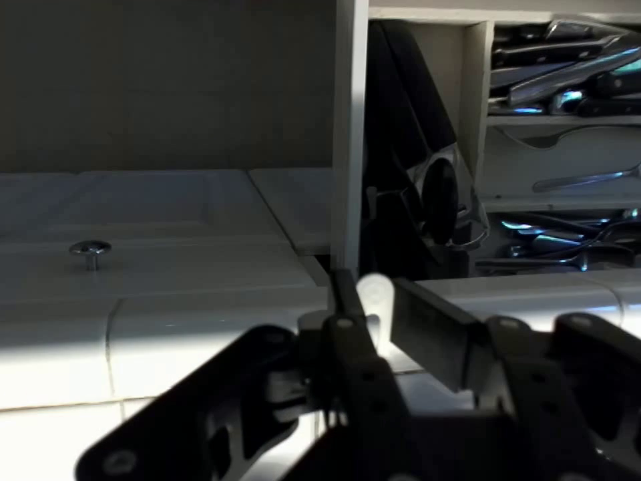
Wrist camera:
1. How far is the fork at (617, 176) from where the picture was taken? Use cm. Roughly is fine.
49 cm
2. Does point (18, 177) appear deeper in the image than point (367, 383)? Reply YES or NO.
YES
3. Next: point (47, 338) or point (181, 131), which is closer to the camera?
point (47, 338)
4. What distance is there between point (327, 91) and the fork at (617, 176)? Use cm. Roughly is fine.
74 cm
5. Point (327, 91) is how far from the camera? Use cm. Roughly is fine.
112 cm
